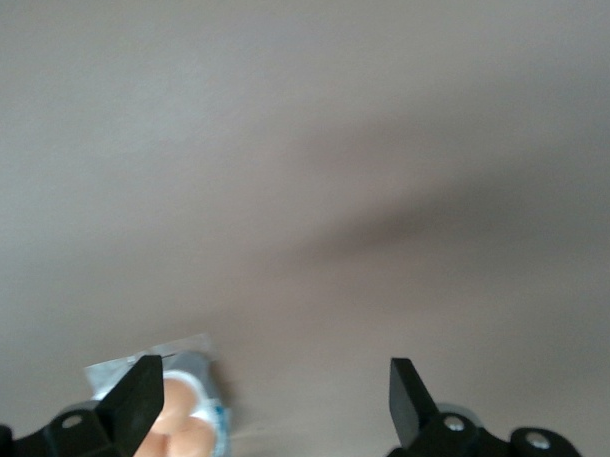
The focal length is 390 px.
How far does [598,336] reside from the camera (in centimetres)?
33.2

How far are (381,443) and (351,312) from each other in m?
0.149

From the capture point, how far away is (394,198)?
30.6cm

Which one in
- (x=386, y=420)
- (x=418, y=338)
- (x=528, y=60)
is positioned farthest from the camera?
(x=386, y=420)

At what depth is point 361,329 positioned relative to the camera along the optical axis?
0.343m

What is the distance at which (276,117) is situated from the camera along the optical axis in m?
0.293

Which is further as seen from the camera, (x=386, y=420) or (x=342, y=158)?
(x=386, y=420)

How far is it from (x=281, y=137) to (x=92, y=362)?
0.925 ft

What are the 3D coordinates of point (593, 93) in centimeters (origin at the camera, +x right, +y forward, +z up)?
(20.8, 27.5, 9.7)

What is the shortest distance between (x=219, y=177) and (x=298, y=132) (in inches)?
2.85

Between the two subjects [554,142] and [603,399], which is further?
[603,399]

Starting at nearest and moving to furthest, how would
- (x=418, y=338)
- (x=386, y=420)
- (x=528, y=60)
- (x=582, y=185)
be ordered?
(x=528, y=60)
(x=582, y=185)
(x=418, y=338)
(x=386, y=420)

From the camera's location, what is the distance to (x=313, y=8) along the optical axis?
0.883 feet

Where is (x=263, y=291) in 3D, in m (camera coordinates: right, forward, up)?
(-0.036, 0.337, -0.055)

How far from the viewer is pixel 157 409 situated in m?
0.146

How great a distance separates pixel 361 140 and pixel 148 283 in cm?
22.0

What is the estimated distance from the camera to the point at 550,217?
0.304 m

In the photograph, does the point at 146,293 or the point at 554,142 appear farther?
the point at 146,293

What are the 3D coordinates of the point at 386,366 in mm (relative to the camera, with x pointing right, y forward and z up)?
(74, 353, -126)

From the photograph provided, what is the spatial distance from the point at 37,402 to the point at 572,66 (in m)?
0.556

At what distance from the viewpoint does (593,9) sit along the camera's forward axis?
0.853 ft

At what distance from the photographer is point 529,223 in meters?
0.306

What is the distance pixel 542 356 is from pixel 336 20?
0.330 m
